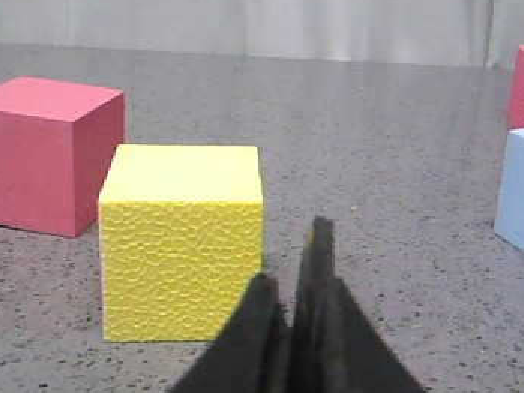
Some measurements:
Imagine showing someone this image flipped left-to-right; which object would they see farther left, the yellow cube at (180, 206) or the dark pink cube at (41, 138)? the yellow cube
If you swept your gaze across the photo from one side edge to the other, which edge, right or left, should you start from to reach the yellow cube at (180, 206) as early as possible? left
